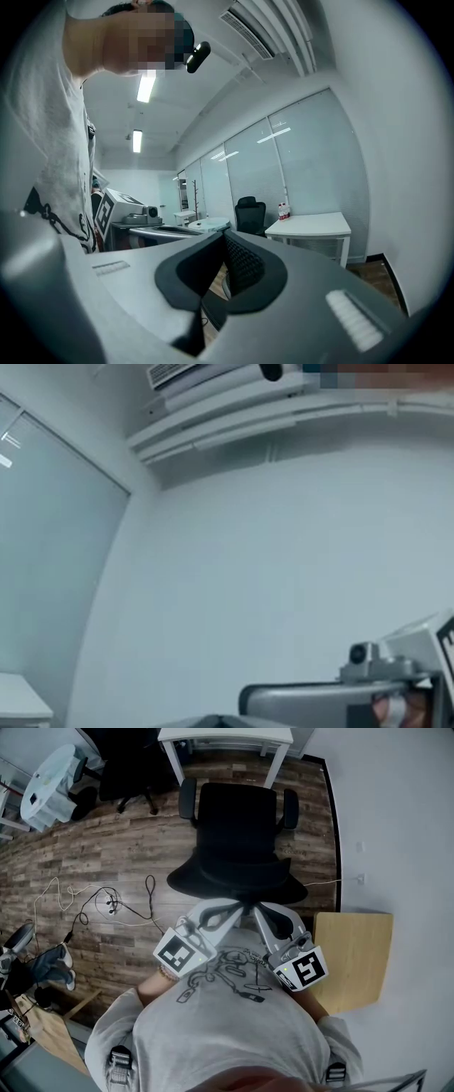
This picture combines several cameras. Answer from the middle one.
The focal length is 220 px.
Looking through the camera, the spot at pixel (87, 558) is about 135.6 cm away.
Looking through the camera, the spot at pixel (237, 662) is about 94.9 cm away.
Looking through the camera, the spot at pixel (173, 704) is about 94.0 cm away.
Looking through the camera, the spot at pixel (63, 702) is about 96.9 cm away.
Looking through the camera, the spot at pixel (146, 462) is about 183.0 cm away.
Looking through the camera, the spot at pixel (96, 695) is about 114.3 cm away.
